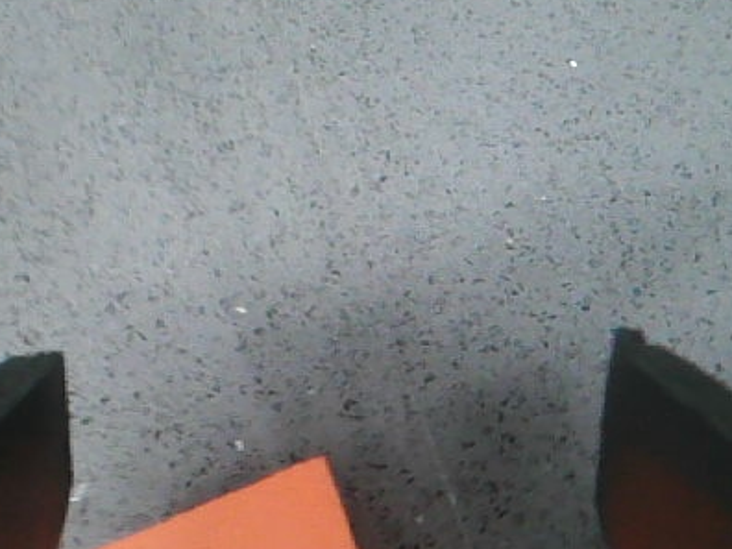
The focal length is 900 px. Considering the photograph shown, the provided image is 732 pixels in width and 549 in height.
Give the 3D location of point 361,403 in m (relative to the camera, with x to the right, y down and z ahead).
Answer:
(-0.001, 0.036, 0.257)

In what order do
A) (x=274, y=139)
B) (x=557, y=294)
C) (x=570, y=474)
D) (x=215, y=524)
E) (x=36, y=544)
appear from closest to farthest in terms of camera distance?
(x=36, y=544)
(x=215, y=524)
(x=570, y=474)
(x=557, y=294)
(x=274, y=139)

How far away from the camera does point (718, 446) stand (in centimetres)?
8.9

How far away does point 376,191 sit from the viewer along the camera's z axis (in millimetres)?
284

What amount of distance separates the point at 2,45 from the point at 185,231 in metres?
0.101

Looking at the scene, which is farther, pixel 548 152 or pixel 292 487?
pixel 548 152

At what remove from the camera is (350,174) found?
0.940 feet

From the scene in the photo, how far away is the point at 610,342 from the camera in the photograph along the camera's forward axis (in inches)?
10.43

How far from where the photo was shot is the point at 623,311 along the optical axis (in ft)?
0.880

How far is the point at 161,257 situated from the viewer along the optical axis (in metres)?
0.275

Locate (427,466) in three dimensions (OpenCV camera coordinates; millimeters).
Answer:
(16, 51, 251)

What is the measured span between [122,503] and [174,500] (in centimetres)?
1.4

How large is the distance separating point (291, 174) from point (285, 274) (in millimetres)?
34

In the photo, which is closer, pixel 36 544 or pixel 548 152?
pixel 36 544

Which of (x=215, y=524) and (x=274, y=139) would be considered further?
(x=274, y=139)

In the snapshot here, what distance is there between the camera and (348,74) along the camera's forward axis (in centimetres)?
30.2

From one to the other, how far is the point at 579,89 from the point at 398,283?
9.2 centimetres

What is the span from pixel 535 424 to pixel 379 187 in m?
0.085

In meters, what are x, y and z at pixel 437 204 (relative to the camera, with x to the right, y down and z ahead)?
(0.022, -0.022, 0.282)

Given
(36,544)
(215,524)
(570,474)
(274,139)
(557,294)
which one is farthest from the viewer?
(274,139)

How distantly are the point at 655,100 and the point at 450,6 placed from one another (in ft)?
0.250

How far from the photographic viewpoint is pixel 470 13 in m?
0.312

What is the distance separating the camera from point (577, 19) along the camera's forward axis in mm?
311
